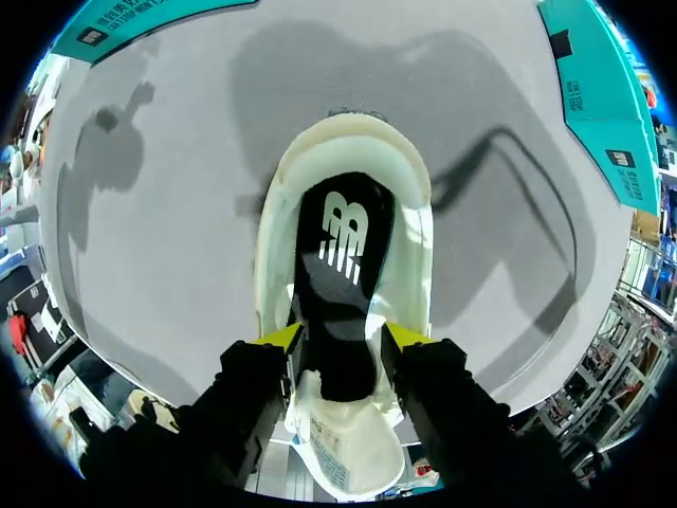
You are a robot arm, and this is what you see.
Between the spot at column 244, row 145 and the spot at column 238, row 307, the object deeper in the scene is the spot at column 238, row 307.
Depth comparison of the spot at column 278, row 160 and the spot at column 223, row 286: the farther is the spot at column 223, row 286.
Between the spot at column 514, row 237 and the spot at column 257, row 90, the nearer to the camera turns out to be the spot at column 257, row 90.
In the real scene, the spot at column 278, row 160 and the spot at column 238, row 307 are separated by 6 in, point to point.
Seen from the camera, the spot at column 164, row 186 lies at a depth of 6 in.
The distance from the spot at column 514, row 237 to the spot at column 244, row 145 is 11 in.
